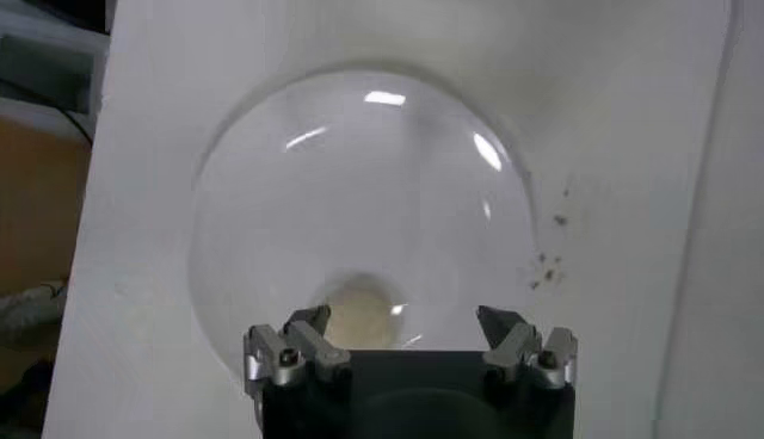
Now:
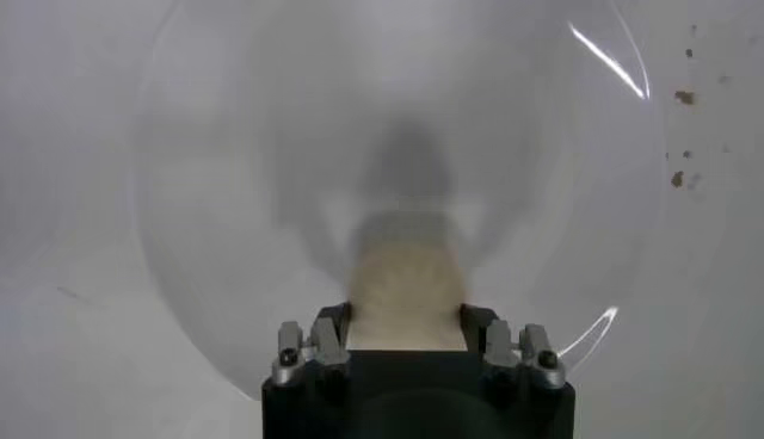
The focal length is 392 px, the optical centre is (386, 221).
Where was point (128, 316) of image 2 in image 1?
[160, 313]
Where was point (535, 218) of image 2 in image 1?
[448, 287]
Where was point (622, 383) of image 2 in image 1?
hidden
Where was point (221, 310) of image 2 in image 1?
[227, 319]
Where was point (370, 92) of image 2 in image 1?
[350, 188]
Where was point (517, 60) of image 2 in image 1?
[449, 183]
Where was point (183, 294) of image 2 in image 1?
[205, 305]
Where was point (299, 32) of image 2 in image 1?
[309, 145]
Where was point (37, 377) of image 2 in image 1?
[89, 346]
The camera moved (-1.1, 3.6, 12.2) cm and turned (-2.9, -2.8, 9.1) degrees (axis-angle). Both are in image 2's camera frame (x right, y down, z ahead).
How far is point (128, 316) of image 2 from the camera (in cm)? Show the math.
Same point in image 1: (160, 313)
Lens distortion: small
Without the rotation = (160, 313) rotated by (2.9, 2.8, -9.1) degrees = (202, 322)
Parallax in x = 202 - 128 = 74 px
Pixels from centre = 202 - 386 = -184 px
Depth = (focal length * move right - pixels from centre * move ahead) / parallax = (392 * (-1.1) - (-184) * 12.2) / 74 = (-431.2 - (-2244.8)) / 74 = 1813.6 / 74 = 24.5 cm
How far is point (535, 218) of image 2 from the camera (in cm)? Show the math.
Same point in image 1: (448, 287)
Lens distortion: small
Without the rotation = (448, 287) rotated by (2.9, 2.8, -9.1) degrees = (475, 255)
Parallax in x = 475 - 535 = -60 px
Pixels from centre = 475 - 386 = 89 px
Depth = (focal length * move right - pixels from centre * move ahead) / parallax = (392 * (-1.1) - 89 * 12.2) / (-60) = (-431.2 - 1085.8) / (-60) = -1517 / (-60) = 25.3 cm
